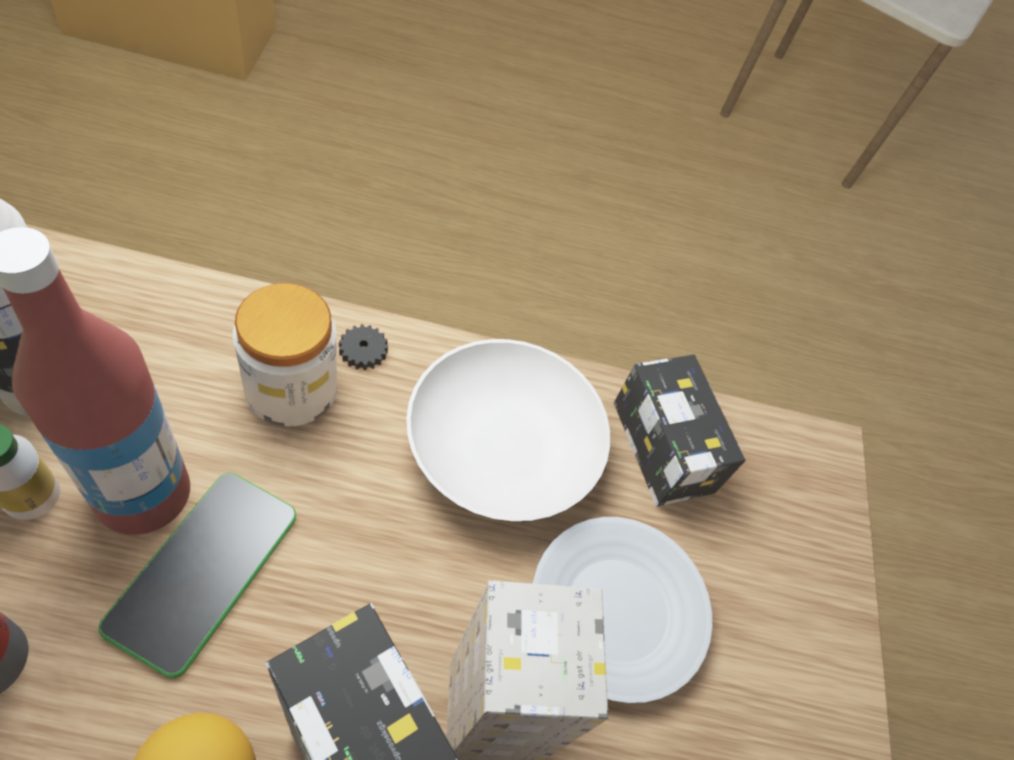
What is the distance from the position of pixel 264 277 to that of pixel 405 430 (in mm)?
1038

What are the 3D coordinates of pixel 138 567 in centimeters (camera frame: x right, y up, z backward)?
(-29.0, -14.8, -62.6)

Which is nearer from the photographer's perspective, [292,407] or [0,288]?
[0,288]

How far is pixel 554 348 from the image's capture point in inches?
66.03

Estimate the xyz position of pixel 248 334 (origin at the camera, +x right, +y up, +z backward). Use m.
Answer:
(-0.203, 0.036, -0.627)

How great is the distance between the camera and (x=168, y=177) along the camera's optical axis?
1.747m

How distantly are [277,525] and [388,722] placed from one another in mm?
299

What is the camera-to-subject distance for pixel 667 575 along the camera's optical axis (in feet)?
2.255

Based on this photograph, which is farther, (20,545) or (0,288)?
(20,545)

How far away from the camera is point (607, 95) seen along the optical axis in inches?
85.11

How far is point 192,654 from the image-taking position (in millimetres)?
592

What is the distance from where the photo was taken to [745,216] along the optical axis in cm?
199.6

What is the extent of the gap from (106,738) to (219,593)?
12.0 cm

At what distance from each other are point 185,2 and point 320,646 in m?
1.820

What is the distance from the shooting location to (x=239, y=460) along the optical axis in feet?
2.255

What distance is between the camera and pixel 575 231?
186.8 cm

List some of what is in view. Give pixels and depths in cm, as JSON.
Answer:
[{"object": "plate", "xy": [636, 603], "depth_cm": 67.5}]

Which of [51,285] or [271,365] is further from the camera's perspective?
[271,365]
